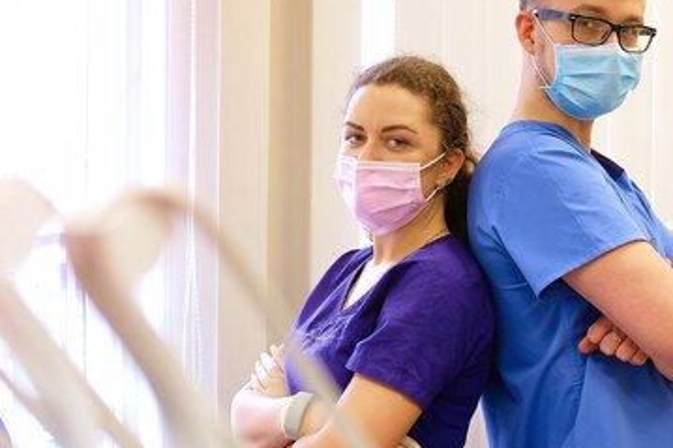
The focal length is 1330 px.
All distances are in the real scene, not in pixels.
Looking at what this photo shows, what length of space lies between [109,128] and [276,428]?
0.88m

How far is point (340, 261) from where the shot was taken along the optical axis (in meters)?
1.76

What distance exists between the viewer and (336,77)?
8.59ft

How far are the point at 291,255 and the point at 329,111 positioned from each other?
11.8 inches

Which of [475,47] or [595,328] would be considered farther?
[475,47]

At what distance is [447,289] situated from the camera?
1.51 m

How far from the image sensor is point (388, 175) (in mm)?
1606

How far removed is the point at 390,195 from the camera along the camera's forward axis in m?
1.61

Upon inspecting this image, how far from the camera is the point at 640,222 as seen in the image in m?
1.62

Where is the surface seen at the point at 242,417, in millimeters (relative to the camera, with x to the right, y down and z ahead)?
(-111, 229, 1580)

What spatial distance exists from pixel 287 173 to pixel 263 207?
15 centimetres

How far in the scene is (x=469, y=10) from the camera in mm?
2631

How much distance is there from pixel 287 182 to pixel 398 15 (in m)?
0.40

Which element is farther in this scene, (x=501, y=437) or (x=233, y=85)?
(x=233, y=85)

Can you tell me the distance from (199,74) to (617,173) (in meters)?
0.98

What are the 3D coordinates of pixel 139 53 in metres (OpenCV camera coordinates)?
(-0.34, -0.29, 2.33)

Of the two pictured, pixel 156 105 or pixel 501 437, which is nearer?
pixel 501 437

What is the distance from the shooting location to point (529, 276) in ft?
4.88

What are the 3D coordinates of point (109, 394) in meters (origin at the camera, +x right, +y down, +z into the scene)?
(-0.36, 0.27, 2.13)

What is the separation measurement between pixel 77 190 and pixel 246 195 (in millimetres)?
442

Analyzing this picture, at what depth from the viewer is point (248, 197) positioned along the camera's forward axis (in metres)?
2.53
